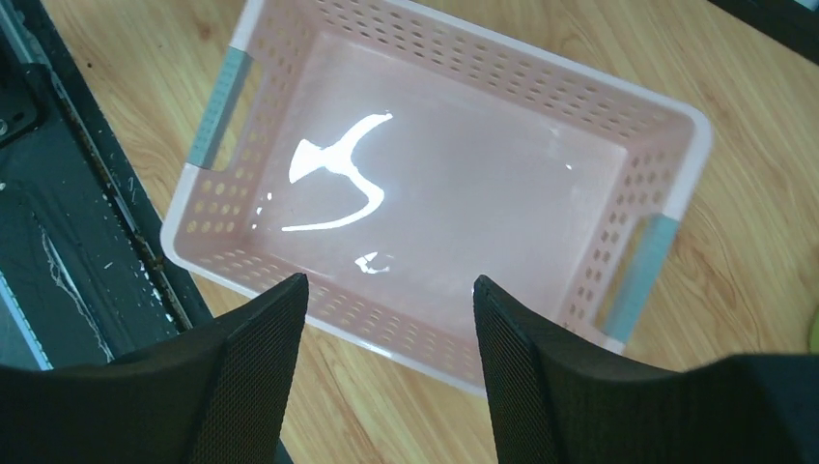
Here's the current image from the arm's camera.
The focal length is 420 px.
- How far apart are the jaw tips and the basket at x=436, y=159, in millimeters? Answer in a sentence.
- The basket at x=436, y=159 lies roughly 205 mm from the fingertips.
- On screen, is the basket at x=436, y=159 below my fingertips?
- No.
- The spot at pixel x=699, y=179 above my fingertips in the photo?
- Yes.
